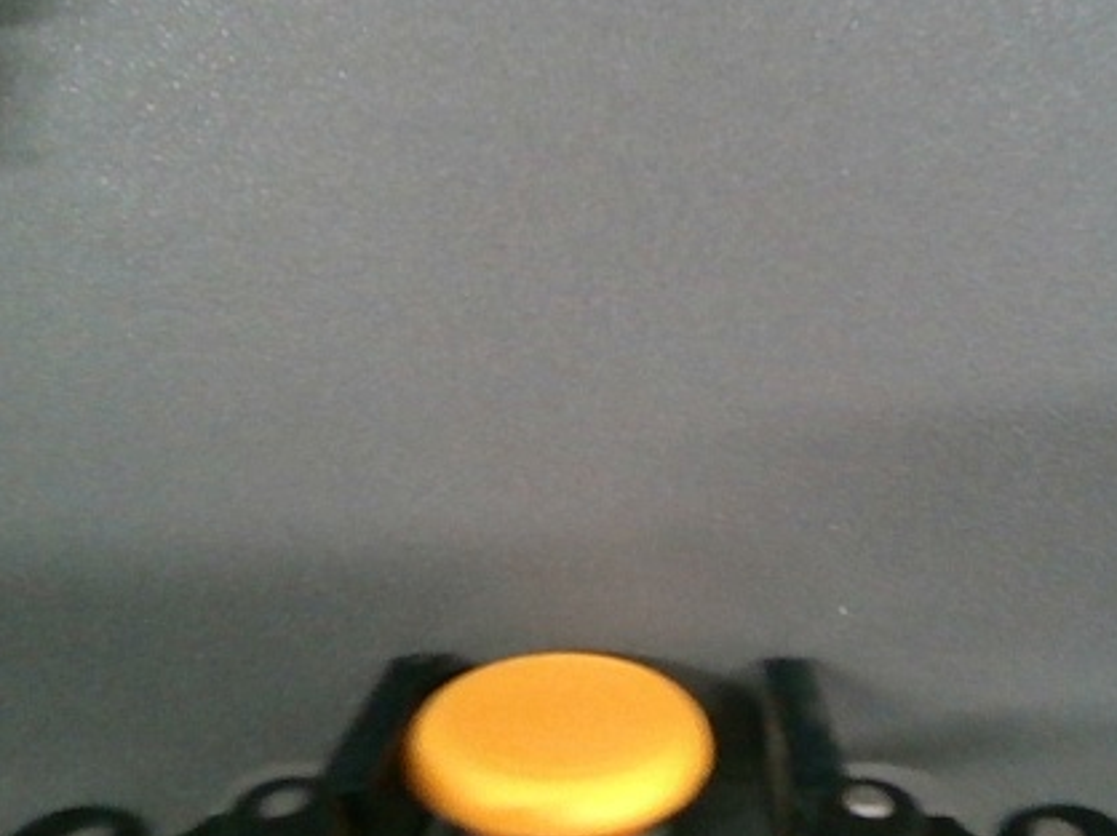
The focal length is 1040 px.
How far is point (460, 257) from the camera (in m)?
0.150
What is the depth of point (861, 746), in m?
0.158
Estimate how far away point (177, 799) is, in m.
0.162
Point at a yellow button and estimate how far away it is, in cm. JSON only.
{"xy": [557, 751], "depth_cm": 13.0}
